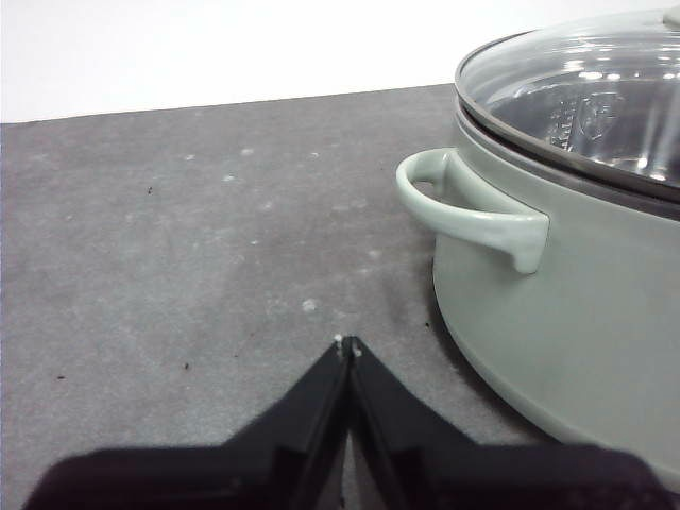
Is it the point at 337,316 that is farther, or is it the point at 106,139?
the point at 106,139

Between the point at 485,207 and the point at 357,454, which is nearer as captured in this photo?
the point at 357,454

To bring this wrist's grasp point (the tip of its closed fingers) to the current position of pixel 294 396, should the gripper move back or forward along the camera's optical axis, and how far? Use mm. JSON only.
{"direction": "back", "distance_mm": 37}

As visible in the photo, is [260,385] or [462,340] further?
[260,385]

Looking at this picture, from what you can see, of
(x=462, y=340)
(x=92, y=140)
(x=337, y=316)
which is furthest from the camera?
(x=92, y=140)

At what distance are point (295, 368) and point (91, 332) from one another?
0.140 meters

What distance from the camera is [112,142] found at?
0.607 metres

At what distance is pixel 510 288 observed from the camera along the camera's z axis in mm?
195

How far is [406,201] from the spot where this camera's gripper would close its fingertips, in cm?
7.8

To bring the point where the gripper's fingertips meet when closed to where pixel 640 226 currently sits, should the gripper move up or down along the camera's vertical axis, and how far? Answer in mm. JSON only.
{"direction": "up", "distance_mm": 36}

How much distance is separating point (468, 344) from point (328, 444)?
0.160 metres

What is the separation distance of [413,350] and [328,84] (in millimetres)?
558

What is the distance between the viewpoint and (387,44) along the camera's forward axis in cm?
72.6

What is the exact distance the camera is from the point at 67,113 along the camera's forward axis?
705 millimetres

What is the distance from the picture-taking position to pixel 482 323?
0.222m

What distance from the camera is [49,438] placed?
248 mm

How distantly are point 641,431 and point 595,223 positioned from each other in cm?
8.2

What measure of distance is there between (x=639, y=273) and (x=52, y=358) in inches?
12.29

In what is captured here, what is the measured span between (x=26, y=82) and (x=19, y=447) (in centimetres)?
61.9

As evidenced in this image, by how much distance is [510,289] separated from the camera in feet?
0.643

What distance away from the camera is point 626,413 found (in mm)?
179

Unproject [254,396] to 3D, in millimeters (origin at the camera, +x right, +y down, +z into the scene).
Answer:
(-51, 77, 264)

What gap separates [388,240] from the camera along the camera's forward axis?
389 mm

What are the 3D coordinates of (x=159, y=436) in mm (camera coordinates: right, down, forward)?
(-95, 92, 246)

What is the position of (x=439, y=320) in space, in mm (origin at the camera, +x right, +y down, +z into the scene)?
(58, 41, 308)

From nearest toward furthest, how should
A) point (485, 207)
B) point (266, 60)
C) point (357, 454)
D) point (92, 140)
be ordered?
point (357, 454)
point (485, 207)
point (92, 140)
point (266, 60)

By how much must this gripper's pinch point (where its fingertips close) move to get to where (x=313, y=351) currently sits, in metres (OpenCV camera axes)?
(-0.020, 0.031, 0.158)
